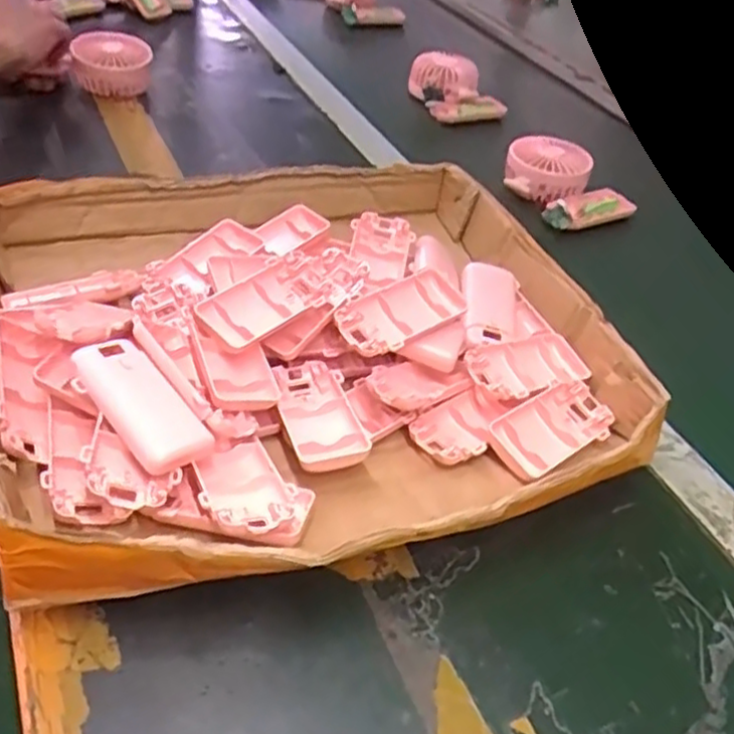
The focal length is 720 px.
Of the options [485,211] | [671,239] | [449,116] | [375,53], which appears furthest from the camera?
[375,53]

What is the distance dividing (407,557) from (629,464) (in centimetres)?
14.6

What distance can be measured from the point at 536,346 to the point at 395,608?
22.7cm

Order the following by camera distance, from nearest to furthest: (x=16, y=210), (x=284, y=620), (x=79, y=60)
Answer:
(x=284, y=620)
(x=16, y=210)
(x=79, y=60)

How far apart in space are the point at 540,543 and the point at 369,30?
87.6cm

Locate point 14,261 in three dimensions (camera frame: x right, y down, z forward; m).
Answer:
(-0.267, -0.080, 0.548)

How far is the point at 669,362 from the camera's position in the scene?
97.2 centimetres

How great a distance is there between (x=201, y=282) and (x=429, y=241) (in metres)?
0.18

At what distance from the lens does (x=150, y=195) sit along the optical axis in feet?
1.90

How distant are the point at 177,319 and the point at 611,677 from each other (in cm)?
34.7

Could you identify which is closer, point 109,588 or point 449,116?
point 109,588

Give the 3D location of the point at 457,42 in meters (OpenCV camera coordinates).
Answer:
(0.186, -0.662, 1.478)

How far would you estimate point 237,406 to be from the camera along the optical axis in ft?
1.42

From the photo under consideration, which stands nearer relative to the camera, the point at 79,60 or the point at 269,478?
the point at 269,478

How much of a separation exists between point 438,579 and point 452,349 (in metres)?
0.16

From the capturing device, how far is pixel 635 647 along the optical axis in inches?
15.68

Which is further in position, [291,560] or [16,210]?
[16,210]

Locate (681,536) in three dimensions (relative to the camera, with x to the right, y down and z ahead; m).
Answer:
(0.196, 0.106, 0.451)

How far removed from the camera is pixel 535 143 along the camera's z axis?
756 mm

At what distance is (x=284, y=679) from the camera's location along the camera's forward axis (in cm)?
36.5

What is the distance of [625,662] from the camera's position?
39.1cm

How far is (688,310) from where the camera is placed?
0.95 meters

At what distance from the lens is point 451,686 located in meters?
0.37
